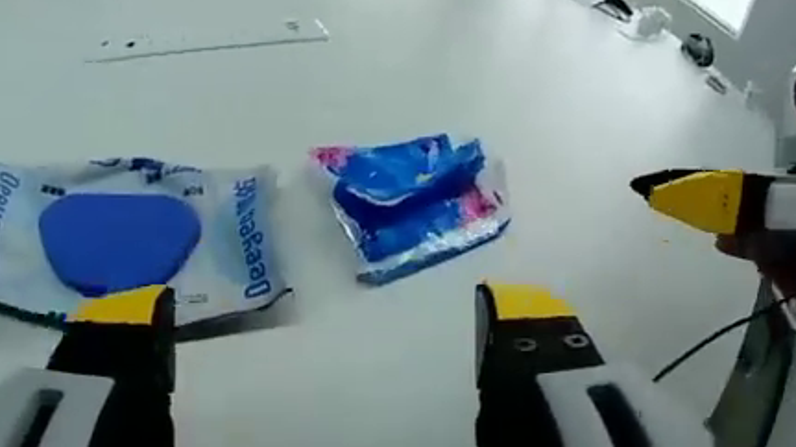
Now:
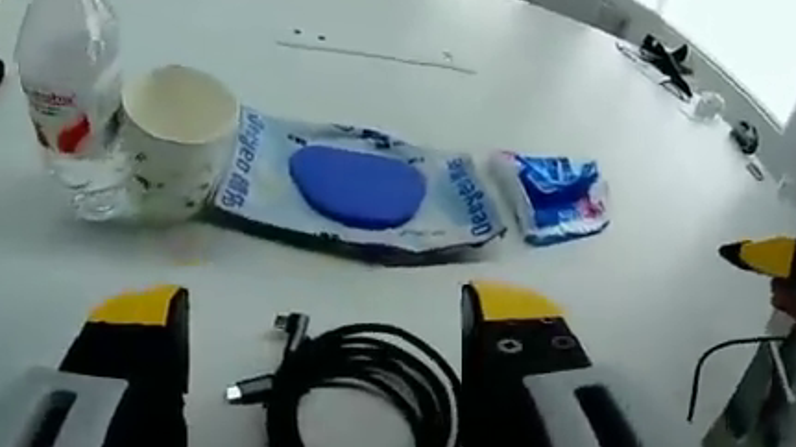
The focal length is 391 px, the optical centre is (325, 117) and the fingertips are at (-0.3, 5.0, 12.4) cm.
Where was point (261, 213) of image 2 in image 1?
[5, 292]
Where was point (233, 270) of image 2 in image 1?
out of view
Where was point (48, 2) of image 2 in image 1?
out of view
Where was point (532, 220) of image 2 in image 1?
[361, 252]
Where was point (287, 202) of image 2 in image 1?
[36, 274]
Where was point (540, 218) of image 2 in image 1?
[380, 245]
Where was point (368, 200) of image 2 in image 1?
[119, 261]
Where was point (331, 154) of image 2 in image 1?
[87, 203]
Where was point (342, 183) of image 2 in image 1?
[91, 243]
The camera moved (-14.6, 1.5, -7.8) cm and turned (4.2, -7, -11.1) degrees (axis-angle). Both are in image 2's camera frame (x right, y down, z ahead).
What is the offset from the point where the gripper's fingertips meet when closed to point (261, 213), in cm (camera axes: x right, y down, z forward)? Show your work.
Match in image 1: (5, 292)
Lens distortion: too large to triangulate
Depth by eye ≈ 24.6 cm
Right of the camera ≈ -4.2 cm
Down from the camera ≈ 6.2 cm
From the fingertips = (right, down, depth) − fingertips = (-4.2, 6.2, 24.6) − (-0.3, 5.0, 12.4) = (-3.9, 1.2, 12.2) cm
If I closed now, would that point be between the fingertips? no
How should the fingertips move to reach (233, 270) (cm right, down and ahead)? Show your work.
Match in image 1: out of view, so can't triangulate
Depth by eye ≈ 22.0 cm
Right of the camera ≈ -5.6 cm
Down from the camera ≈ 9.3 cm
From the fingertips = (right, down, depth) − fingertips = (-5.6, 9.3, 22.0) − (-0.3, 5.0, 12.4) = (-5.3, 4.3, 9.6) cm
If I closed now, would that point be between the fingertips? no
